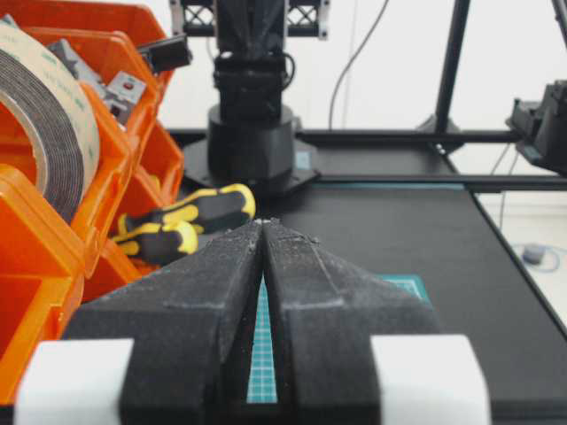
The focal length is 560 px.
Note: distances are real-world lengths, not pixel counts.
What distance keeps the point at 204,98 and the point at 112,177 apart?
135.0cm

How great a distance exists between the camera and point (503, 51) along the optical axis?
181.4cm

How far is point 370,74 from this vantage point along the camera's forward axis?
5.810 ft

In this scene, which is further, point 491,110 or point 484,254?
point 491,110

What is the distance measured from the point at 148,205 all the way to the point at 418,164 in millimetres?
568

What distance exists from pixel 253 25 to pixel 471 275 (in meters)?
0.381

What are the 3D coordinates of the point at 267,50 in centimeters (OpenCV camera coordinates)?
(-0.4, -14.1, 49.9)

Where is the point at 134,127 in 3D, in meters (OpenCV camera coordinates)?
(-0.087, -0.051, 0.352)

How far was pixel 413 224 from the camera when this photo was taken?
74.0 centimetres

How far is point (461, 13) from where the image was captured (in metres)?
0.837

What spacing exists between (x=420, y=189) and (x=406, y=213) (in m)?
0.077

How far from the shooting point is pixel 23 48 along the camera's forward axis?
9.22 inches

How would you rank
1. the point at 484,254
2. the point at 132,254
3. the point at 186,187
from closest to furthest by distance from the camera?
the point at 132,254 < the point at 484,254 < the point at 186,187

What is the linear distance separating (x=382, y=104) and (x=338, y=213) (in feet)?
3.798

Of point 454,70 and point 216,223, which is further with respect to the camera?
point 454,70

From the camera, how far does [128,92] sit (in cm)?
37.2

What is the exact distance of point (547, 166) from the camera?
85.7cm

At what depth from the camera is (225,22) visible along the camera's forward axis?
1.629 ft

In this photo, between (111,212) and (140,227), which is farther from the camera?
(140,227)

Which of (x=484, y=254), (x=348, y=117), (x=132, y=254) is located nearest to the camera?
(x=132, y=254)

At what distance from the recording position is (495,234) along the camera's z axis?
72.6 centimetres

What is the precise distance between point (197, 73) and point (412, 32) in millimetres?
673

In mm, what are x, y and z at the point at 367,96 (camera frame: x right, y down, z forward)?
(303, -360, 1811)
